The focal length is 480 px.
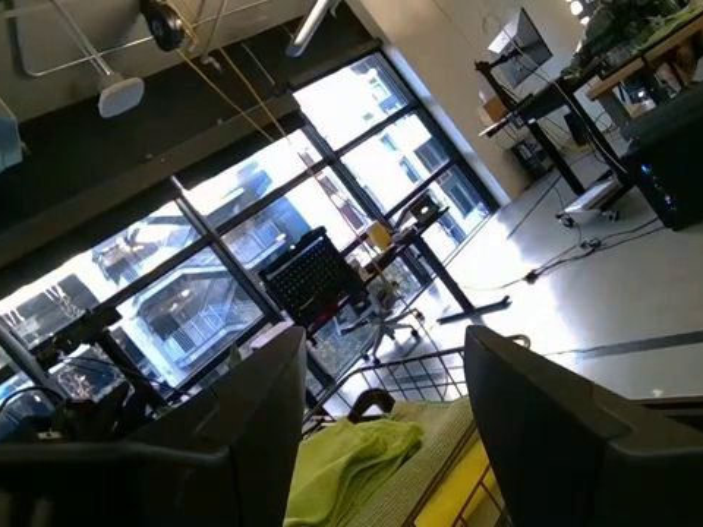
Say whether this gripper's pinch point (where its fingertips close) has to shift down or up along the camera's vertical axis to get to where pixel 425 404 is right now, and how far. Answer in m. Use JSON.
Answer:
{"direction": "down", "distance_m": 0.104}

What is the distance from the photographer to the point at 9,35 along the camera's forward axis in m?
2.531

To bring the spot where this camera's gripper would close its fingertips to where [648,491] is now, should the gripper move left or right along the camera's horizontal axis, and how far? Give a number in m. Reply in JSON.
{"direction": "right", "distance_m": 0.023}

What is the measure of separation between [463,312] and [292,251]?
5.437ft

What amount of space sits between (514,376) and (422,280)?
4.232 meters

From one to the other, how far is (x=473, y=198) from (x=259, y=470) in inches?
217.23

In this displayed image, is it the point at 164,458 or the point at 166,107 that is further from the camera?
the point at 166,107

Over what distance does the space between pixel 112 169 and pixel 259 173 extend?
1.203 m

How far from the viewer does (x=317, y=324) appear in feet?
8.989

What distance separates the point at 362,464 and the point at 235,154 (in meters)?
3.933

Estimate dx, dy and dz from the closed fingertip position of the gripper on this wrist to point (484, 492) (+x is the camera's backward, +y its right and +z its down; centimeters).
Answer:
(-23.3, 8.6, 14.7)

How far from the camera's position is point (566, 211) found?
3811 mm

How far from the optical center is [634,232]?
297.2 centimetres

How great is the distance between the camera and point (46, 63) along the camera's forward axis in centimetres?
286.2

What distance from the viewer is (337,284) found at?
2.873 metres

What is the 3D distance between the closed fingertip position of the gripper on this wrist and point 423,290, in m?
4.204

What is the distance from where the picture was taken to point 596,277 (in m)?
2.789

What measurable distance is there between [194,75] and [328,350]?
8.132 feet

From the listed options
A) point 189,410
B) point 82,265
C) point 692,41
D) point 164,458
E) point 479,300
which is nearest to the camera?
point 164,458

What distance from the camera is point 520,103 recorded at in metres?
3.389

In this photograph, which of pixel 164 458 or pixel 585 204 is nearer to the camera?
pixel 164 458

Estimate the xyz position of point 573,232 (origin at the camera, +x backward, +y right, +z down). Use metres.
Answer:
(-3.681, 1.708, -0.242)

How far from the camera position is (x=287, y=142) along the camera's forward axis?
4343 mm

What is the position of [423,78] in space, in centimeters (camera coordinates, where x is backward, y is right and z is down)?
(-505.2, 76.5, -196.1)

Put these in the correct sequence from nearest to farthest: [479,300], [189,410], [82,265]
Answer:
[189,410] < [82,265] < [479,300]

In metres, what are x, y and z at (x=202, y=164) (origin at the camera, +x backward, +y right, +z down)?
(-3.855, -1.208, -0.802)
